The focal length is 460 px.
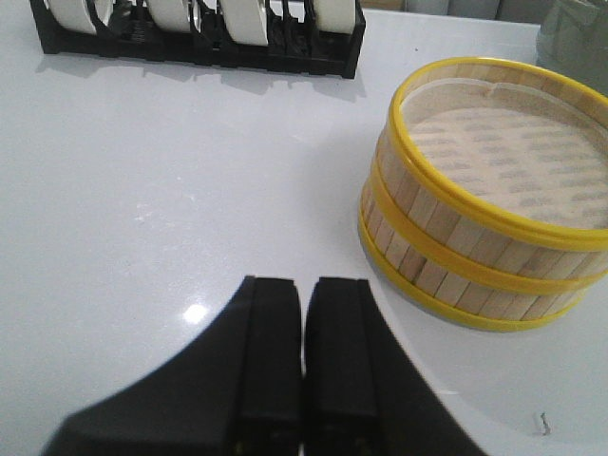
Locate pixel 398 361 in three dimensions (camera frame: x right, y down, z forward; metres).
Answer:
(0.017, 0.028, 0.085)

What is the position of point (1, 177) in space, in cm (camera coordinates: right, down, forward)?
(-28.4, -2.8, 43.9)

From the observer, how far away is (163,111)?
0.543 meters

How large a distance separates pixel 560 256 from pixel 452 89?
0.198 m

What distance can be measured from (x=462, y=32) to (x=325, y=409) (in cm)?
84.0

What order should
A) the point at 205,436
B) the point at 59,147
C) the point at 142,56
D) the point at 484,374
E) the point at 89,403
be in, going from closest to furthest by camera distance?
the point at 205,436
the point at 89,403
the point at 484,374
the point at 59,147
the point at 142,56

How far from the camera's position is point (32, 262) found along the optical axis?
1.247 ft

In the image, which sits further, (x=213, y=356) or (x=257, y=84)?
(x=257, y=84)

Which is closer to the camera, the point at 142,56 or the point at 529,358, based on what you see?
the point at 529,358

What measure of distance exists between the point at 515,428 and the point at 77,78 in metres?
0.576

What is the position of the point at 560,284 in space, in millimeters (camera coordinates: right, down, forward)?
(187, 57, 342)

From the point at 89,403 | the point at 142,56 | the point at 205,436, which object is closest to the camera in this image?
the point at 205,436

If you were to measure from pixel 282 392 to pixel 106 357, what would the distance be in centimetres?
30.3

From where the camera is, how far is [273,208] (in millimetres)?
458

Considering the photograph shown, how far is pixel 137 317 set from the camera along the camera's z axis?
359 millimetres

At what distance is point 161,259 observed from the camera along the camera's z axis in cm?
39.9

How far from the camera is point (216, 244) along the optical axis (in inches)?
16.42

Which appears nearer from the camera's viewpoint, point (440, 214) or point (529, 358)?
point (440, 214)

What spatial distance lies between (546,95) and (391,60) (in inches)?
11.54

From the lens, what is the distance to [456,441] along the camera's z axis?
0.068 meters

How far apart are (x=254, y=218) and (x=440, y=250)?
179 mm

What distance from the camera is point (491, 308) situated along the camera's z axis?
1.214ft

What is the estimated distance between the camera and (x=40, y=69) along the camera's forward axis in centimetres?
56.8
